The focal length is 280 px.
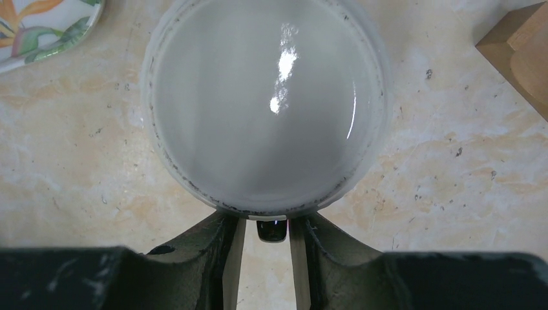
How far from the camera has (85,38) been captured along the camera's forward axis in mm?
175

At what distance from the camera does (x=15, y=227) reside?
21.8cm

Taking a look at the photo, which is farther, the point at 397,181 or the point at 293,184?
the point at 397,181

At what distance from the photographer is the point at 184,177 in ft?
0.31

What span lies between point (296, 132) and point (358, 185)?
0.396 ft

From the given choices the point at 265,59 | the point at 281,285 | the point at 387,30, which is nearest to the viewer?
the point at 265,59

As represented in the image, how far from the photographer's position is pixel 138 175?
201mm

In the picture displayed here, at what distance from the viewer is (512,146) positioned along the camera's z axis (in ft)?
0.60

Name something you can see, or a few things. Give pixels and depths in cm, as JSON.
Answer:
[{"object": "upside-down white ribbed ceramic mug", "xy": [268, 103], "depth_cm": 8.7}]

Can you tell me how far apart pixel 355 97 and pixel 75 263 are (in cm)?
7.8

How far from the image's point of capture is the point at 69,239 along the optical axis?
8.63 inches

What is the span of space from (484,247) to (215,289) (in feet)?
0.72

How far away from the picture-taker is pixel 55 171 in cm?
20.3

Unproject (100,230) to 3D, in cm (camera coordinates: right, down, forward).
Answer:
(-13.5, 5.8, 21.6)

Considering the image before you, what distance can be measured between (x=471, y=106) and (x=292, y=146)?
0.493 ft

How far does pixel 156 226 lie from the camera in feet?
0.70

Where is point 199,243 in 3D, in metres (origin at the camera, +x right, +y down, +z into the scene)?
(-0.021, 0.025, 0.080)

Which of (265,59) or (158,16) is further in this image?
(158,16)
